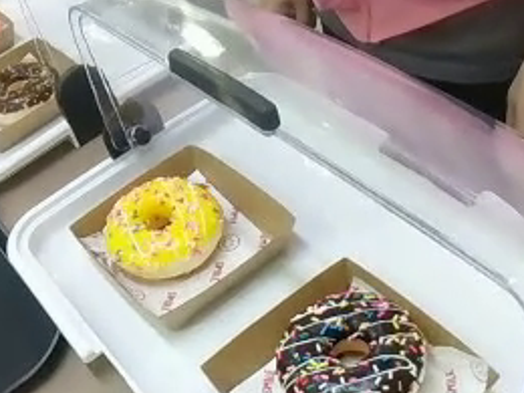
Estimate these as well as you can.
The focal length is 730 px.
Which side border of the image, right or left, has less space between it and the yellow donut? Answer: left
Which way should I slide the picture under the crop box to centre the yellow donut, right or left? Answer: right
